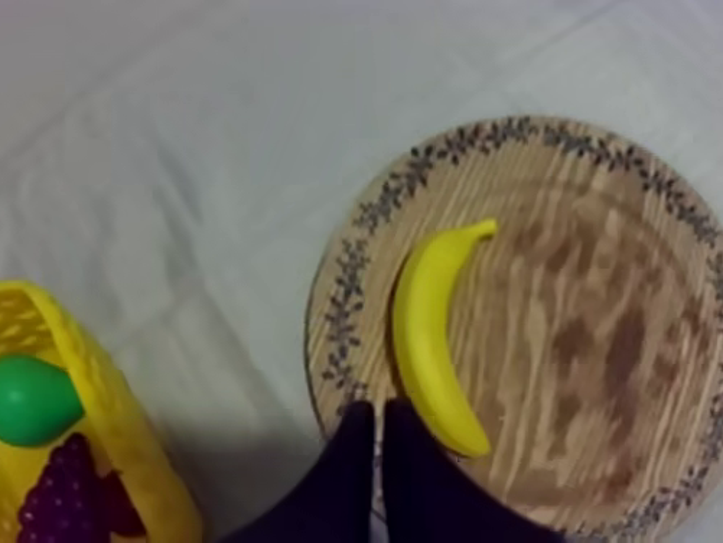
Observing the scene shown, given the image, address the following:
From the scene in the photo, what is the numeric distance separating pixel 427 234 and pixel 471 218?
0.112 feet

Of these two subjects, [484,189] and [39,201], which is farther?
[39,201]

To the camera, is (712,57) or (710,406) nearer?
(710,406)

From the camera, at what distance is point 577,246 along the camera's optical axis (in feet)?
1.245

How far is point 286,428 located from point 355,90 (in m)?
0.268

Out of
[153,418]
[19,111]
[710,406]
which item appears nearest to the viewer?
[710,406]

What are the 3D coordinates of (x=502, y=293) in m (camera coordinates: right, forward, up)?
(0.097, 0.378, -0.015)

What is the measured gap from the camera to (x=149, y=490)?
0.254m

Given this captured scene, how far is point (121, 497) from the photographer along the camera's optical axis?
347mm

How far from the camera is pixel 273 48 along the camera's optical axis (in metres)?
0.460

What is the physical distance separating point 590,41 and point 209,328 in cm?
39.7

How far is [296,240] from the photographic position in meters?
0.408

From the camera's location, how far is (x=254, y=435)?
371 mm

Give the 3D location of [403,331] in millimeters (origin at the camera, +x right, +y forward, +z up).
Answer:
(26, 346, -37)

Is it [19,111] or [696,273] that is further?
[19,111]

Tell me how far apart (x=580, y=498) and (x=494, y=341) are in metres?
0.125

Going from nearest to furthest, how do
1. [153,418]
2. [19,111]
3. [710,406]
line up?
1. [710,406]
2. [153,418]
3. [19,111]

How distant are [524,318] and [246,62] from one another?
0.315 meters

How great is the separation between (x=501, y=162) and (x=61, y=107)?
39.8cm

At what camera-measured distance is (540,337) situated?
14.43 inches

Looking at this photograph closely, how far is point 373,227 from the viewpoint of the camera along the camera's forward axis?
0.395 meters

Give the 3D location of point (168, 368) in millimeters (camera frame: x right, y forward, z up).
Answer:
(-143, 392, -72)

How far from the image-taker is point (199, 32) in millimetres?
471
